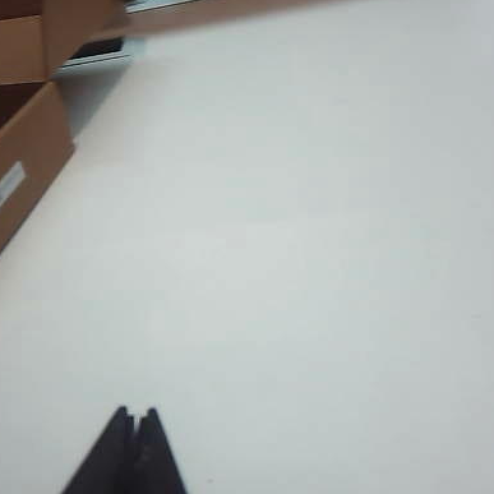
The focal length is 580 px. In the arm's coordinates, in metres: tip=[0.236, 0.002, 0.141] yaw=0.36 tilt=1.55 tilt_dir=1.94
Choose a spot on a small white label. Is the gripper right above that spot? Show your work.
Small white label: at (8, 187)
Spot straight below the gripper: below the picture
Error right in the picture: about -0.133 m
Error up in the picture: about 0.260 m
Picture right, in the arm's axes = (cos(yaw), sin(yaw)) = (cos(0.36), sin(0.36)) = (0.936, 0.352)
Picture up, in the arm's axes = (-sin(yaw), cos(yaw)) = (-0.352, 0.936)
Move = error right * picture right + error up * picture up = -0.133 * (0.936, 0.352) + 0.260 * (-0.352, 0.936) = (-0.216, 0.197) m
Target = tip + move = (0.236, 0.002) + (-0.216, 0.197) = (0.020, 0.199) m
Distance to move = sqrt((-0.216)^2 + 0.197^2) = 0.292 m
Lined up (within 0.02 m)? 0.292 >= 0.02, so no
